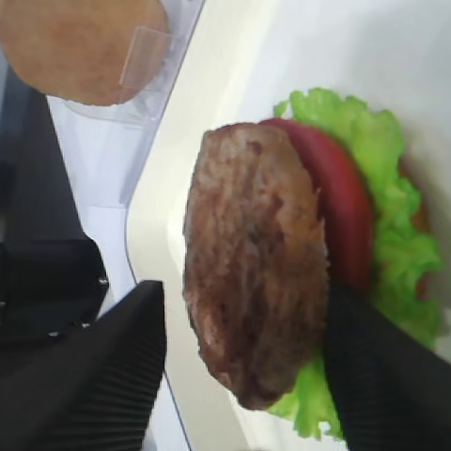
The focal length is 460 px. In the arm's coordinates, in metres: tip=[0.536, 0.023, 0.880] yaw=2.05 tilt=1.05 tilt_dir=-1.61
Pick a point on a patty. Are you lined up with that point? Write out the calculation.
Patty: at (254, 311)
Going straight down, the gripper lands at: (261, 304)
Error right in the image ~ -0.003 m
Error up in the image ~ -0.002 m
Image right, in the arm's axes = (cos(yaw), sin(yaw)) = (cos(2.05), sin(2.05)) = (-0.461, 0.887)
Image up, in the arm's axes = (-sin(yaw), cos(yaw)) = (-0.887, -0.461)
Move = error right * image right + error up * image up = -0.003 * (-0.461, 0.887) + (-0.002) * (-0.887, -0.461) = (0.003, -0.002) m
Target = tip + move = (0.536, 0.023) + (0.003, -0.002) = (0.539, 0.021) m
Length of the move = sqrt(0.003**2 + (-0.002)**2) = 0.004 m
Lined up (within 0.02 m)? 0.004 < 0.02, so yes
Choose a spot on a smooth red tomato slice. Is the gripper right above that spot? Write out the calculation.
Smooth red tomato slice: at (343, 211)
Going straight down, the gripper lands at: (261, 304)
Error right in the image ~ 0.009 m
Error up in the image ~ 0.026 m
Image right, in the arm's axes = (cos(yaw), sin(yaw)) = (cos(2.05), sin(2.05)) = (-0.461, 0.887)
Image up, in the arm's axes = (-sin(yaw), cos(yaw)) = (-0.887, -0.461)
Move = error right * image right + error up * image up = 0.009 * (-0.461, 0.887) + 0.026 * (-0.887, -0.461) = (-0.027, -0.004) m
Target = tip + move = (0.536, 0.023) + (-0.027, -0.004) = (0.509, 0.019) m
Length of the move = sqrt((-0.027)**2 + (-0.004)**2) = 0.027 m
Lined up (within 0.02 m)? 0.027 >= 0.02, so no
